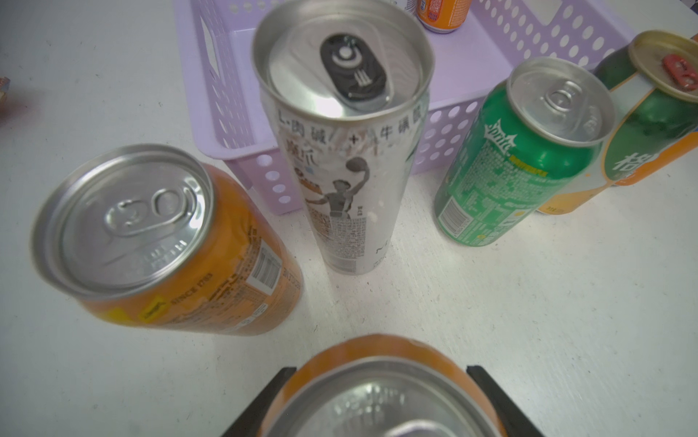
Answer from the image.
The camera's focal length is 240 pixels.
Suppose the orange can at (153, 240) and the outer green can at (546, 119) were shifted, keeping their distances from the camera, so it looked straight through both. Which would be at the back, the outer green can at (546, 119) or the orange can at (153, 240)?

the outer green can

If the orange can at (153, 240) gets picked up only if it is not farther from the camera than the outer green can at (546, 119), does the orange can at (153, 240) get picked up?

yes

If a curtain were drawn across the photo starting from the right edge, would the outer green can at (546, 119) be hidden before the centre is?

yes

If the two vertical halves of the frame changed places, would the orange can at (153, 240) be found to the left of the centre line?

no

